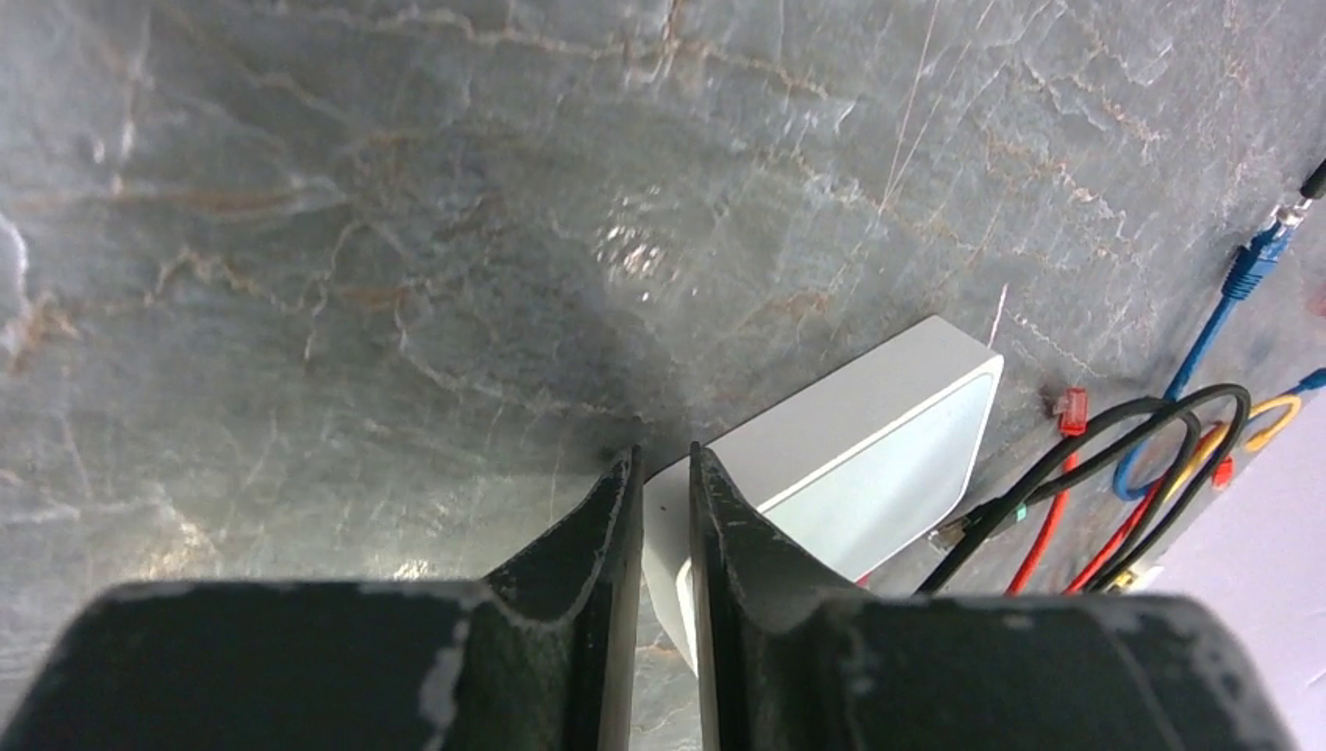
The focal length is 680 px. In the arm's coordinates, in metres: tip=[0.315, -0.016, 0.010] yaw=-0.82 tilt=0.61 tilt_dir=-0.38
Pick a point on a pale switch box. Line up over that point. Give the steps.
Pale switch box: at (843, 454)
Where the gripper would land: (652, 448)
Gap right in the picture ≈ 0.041 m
Gap up in the picture ≈ -0.006 m
Picture right, in the arm's axes = (cos(yaw), sin(yaw)) = (cos(-0.82), sin(-0.82)) = (0.682, -0.731)
Picture up, in the arm's axes = (-sin(yaw), cos(yaw)) = (0.731, 0.682)
Move = gap right × picture right + gap up × picture up = 0.041 × (0.682, -0.731) + (-0.006) × (0.731, 0.682) = (0.024, -0.034) m
Target = tip + move = (0.315, -0.016) + (0.024, -0.034) = (0.339, -0.050) m
Distance to move = √(0.024² + (-0.034)²) = 0.042 m
Lined up before moving (within 0.02 m)? 0.042 ≥ 0.02, so no
